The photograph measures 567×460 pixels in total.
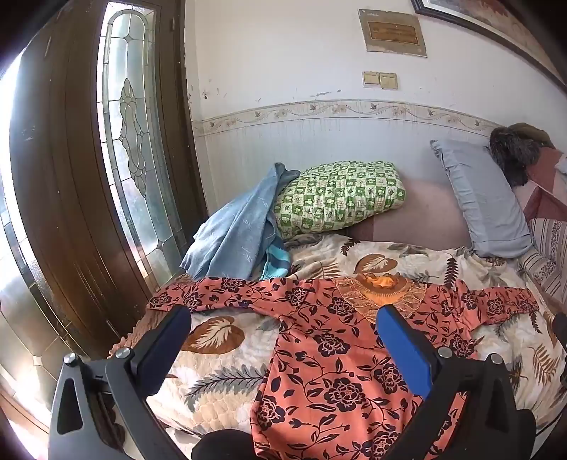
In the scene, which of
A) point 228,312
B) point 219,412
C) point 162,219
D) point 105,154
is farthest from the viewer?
point 162,219

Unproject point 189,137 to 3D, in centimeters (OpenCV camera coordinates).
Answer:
(-53.0, -60.5, 105.7)

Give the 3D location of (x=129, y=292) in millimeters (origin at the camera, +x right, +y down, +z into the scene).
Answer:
(-682, 218, 780)

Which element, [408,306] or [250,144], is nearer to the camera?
[408,306]

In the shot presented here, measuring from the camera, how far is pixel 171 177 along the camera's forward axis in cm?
100.9

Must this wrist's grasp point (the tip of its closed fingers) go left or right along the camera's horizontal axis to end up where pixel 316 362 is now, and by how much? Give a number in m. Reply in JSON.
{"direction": "right", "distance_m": 0.066}

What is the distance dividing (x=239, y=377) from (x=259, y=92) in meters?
1.225

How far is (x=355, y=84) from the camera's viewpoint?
80.2 cm

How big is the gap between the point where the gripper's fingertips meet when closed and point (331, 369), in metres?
0.325

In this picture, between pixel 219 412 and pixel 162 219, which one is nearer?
pixel 219 412

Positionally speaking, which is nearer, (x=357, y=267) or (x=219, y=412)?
(x=219, y=412)

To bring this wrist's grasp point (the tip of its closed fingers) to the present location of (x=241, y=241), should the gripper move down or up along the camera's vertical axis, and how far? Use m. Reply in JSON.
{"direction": "up", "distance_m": 0.041}

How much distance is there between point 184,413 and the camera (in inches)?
11.52

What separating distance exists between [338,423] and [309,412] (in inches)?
2.19

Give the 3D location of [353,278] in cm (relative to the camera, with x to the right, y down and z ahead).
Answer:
(20.4, 10.1, 60.0)

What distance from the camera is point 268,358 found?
402mm

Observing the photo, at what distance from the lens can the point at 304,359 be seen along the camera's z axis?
38.6 centimetres

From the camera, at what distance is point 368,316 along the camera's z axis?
48.3 centimetres

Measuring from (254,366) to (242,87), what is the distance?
1.262m

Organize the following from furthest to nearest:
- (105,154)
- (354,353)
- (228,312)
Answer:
(105,154)
(228,312)
(354,353)

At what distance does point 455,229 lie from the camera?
2.210 feet

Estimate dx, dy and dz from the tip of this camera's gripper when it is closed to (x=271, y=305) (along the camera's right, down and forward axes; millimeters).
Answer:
(-28, 121, 398)

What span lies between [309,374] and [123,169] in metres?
1.000

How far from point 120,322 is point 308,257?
851 mm

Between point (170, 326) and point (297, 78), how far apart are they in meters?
1.184

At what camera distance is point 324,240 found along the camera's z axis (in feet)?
2.559

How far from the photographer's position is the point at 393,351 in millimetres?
86
